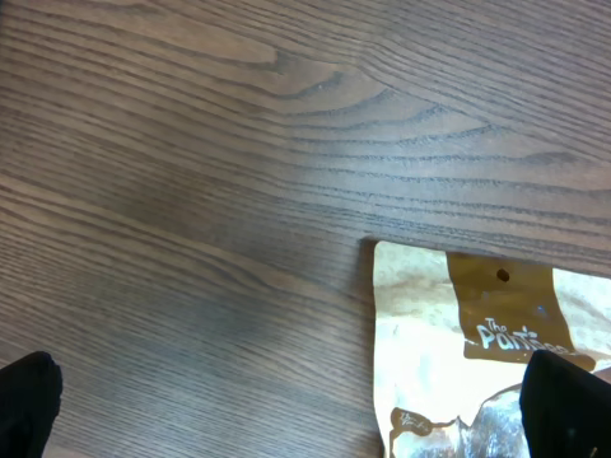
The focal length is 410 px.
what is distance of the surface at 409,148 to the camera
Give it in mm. 253 millimetres or so.
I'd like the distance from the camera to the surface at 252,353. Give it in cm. Roughly 26.2 centimetres from the viewpoint.
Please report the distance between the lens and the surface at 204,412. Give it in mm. 265 millimetres.
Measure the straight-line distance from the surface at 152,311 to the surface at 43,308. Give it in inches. Just about 2.8 inches.
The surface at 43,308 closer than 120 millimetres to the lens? no
